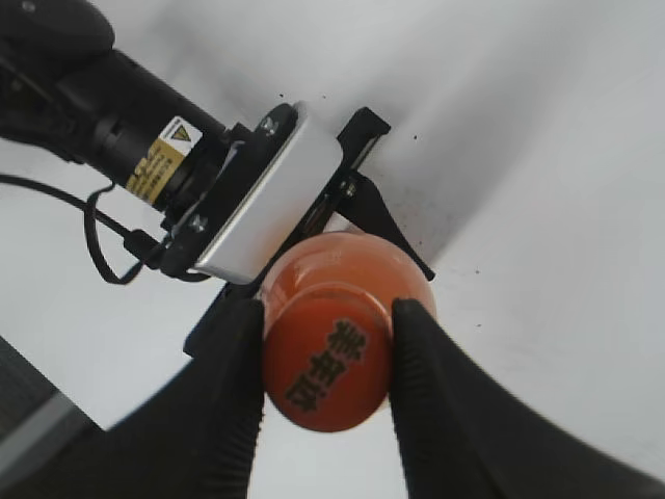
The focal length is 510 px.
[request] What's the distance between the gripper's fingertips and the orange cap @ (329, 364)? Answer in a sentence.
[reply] The orange cap @ (329, 364) lies roughly 0.017 meters from the fingertips.
